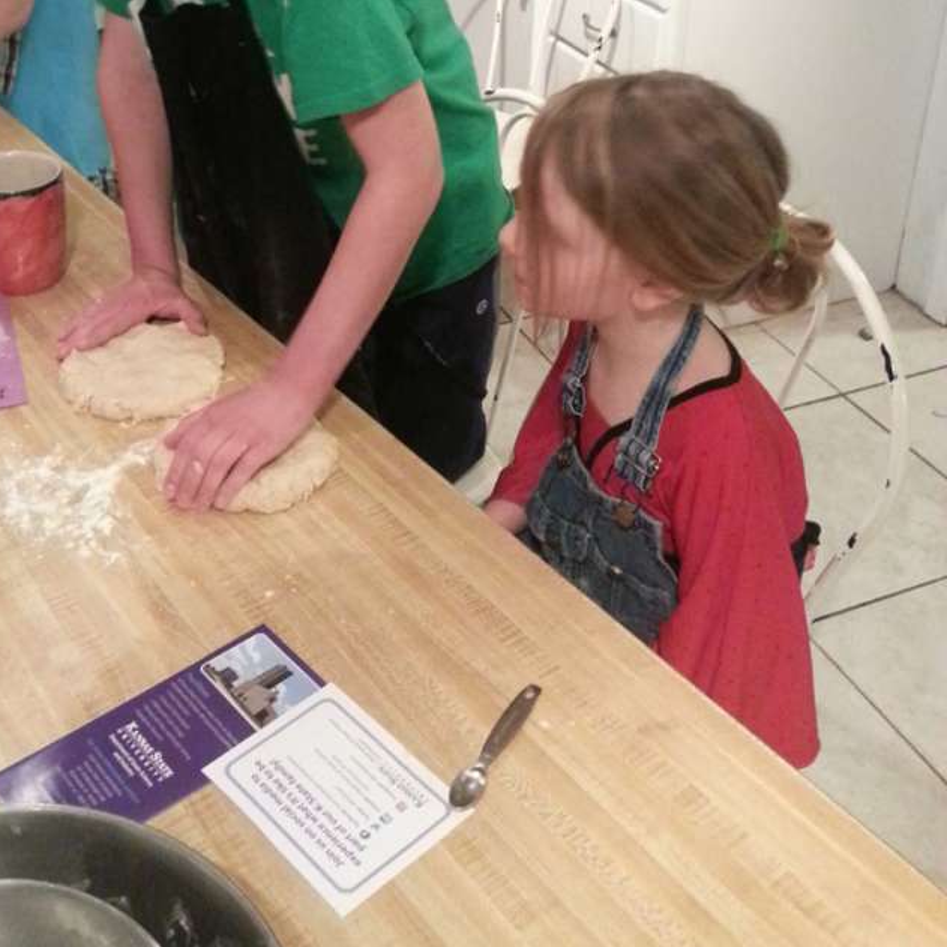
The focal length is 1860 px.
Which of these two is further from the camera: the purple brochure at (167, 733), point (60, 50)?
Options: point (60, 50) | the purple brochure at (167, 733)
point (60, 50)

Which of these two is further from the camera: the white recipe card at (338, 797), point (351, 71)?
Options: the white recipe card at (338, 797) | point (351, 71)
point (351, 71)

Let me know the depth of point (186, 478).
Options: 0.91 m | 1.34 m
1.34 m

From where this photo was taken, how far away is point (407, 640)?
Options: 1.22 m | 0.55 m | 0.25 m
1.22 m

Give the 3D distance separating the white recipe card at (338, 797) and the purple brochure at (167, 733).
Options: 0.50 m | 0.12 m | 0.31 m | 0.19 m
0.12 m

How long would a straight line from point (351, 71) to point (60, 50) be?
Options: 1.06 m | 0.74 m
0.74 m

